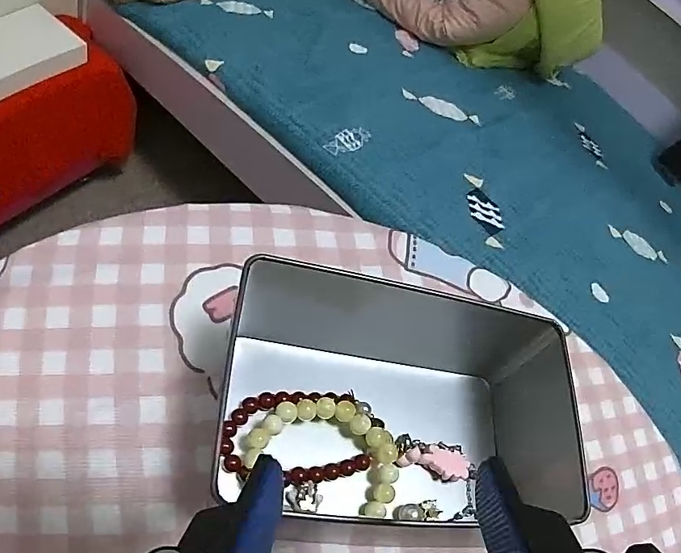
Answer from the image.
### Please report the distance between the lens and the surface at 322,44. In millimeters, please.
964 mm.

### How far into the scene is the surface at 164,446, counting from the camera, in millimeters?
195 mm.

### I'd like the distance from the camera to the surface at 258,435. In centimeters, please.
19.7 cm.

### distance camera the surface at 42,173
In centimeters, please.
91.1 cm.

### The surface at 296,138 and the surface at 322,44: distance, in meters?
0.330 m.

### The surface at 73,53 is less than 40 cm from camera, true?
No.

